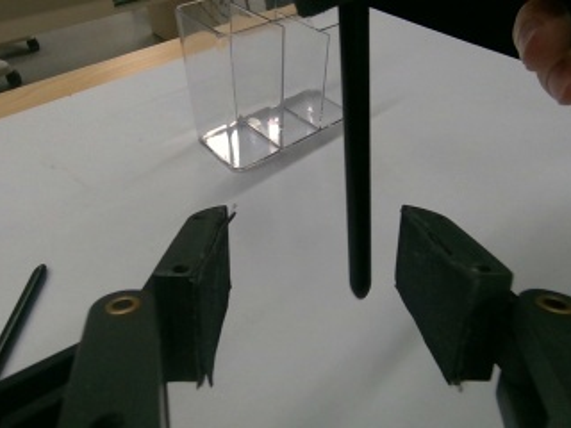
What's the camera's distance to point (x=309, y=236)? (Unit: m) Approx. 0.245 m
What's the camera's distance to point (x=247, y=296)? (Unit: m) Approx. 0.213 m
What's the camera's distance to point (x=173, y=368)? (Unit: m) Approx. 0.076 m
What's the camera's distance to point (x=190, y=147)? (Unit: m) Approx. 0.307 m
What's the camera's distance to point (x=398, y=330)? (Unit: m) Approx. 0.201 m
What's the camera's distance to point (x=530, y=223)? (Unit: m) Approx. 0.255 m
